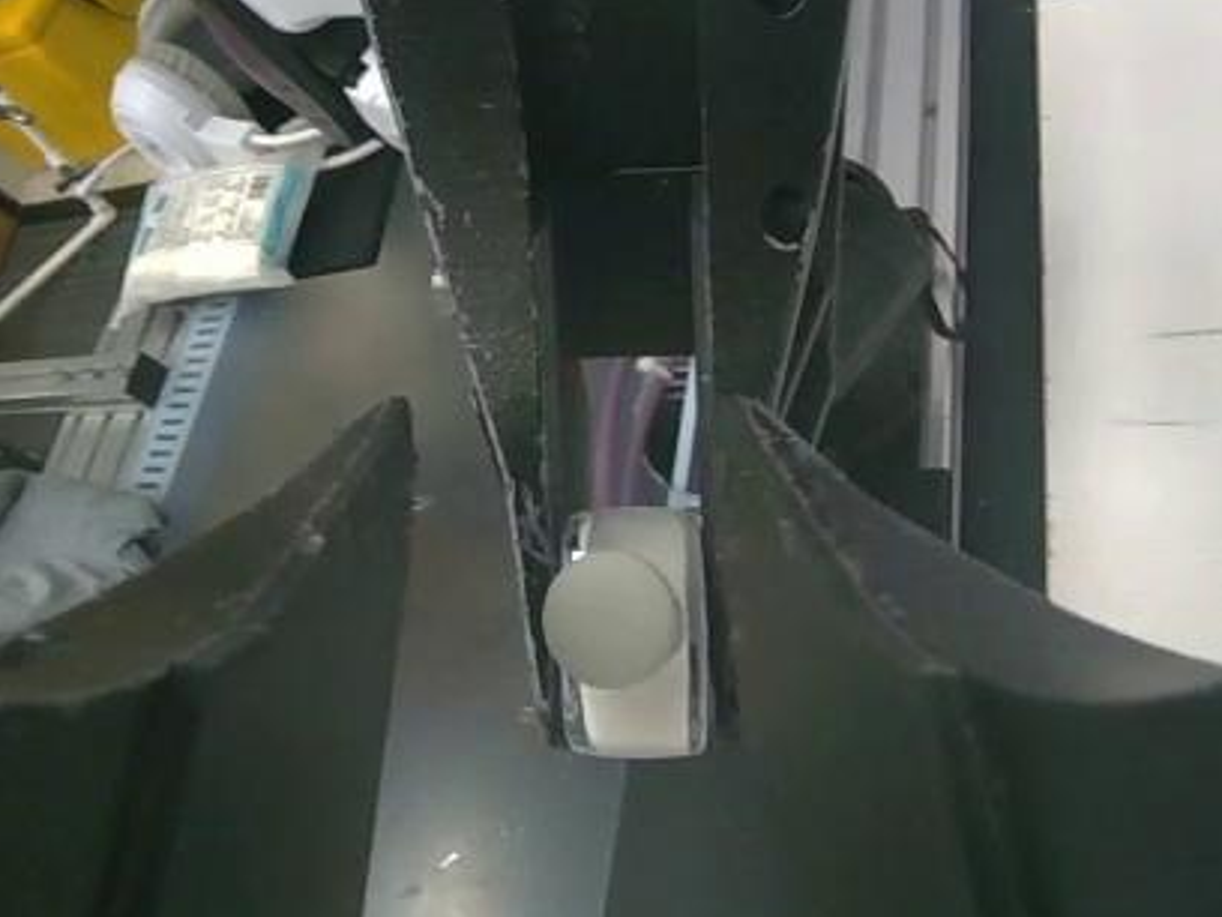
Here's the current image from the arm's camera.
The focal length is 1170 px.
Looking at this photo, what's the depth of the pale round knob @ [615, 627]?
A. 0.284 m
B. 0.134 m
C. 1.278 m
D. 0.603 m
B.
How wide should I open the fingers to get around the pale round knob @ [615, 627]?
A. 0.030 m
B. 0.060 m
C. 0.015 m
C.
